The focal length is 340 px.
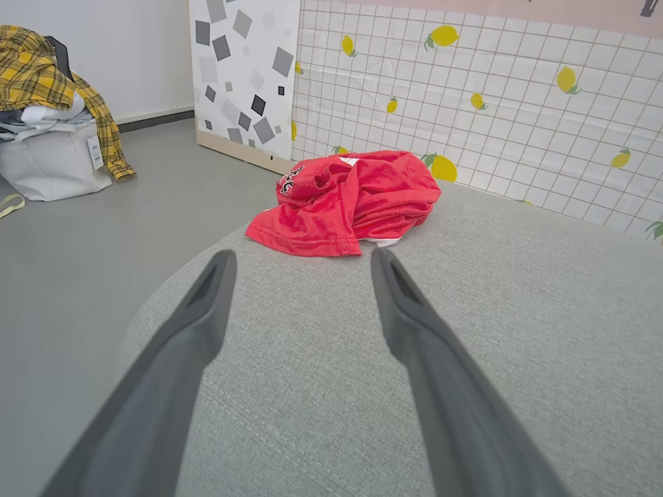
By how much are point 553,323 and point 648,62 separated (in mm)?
802

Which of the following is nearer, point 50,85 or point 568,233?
point 568,233

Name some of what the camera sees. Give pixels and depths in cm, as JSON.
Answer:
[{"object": "red garment", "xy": [347, 200], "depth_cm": 36.3}]

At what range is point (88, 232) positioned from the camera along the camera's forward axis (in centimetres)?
92.4

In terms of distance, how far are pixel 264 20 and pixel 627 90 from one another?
1.029 metres

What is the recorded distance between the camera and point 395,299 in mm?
89

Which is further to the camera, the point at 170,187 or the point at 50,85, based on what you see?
the point at 170,187

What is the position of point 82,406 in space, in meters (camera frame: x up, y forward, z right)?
(-0.281, 0.544, -0.437)

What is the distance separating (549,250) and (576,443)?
0.767 ft

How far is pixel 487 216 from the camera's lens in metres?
0.470

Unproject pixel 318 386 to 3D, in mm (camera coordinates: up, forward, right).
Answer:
(-104, 256, -11)

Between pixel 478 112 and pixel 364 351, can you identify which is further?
pixel 478 112

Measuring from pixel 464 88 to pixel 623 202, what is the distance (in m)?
0.483

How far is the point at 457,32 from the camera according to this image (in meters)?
0.880

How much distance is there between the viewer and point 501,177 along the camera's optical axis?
99.8 centimetres

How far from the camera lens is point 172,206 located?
1.098 m

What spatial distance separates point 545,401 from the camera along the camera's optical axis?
0.259m

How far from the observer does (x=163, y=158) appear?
141.1 cm
